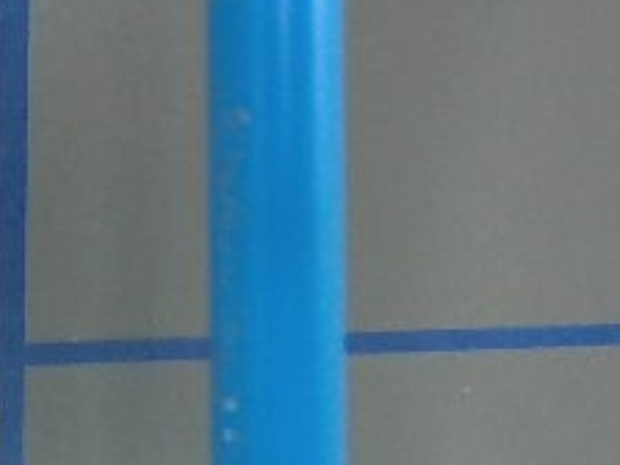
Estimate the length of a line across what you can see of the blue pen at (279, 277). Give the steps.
Actual span ≈ 1.3 cm
Edge pixels: (211, 278), (341, 277)
Span in pixels = sqrt((341 - 211)^2 + (278 - 277)^2) = 130 px
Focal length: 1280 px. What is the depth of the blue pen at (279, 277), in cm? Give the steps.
Depth = focal length * actual span / span in pixels = 1280 * 1.3 / 130 = 12.8 cm
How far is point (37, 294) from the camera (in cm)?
42.4
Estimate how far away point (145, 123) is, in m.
0.397
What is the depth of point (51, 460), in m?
0.461
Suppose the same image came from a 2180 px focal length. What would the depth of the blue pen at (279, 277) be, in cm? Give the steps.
Depth = focal length * actual span / span in pixels = 2180 * 1.3 / 130 = 21.8 cm
